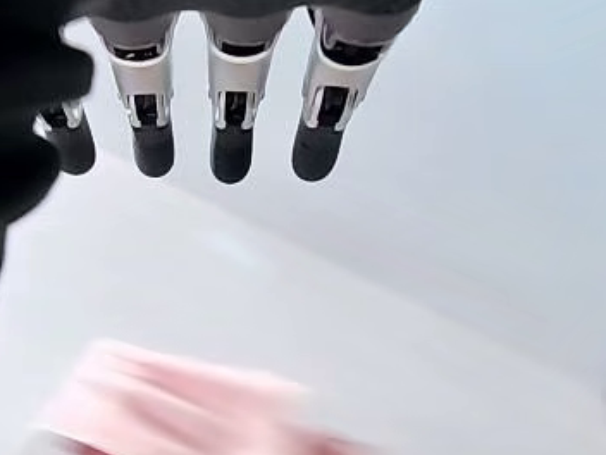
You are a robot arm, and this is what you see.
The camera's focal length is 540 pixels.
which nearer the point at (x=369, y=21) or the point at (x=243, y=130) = The point at (x=369, y=21).
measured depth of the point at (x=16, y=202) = 90 millimetres.
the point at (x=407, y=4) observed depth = 90 millimetres.
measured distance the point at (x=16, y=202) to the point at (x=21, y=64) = 25 millimetres.
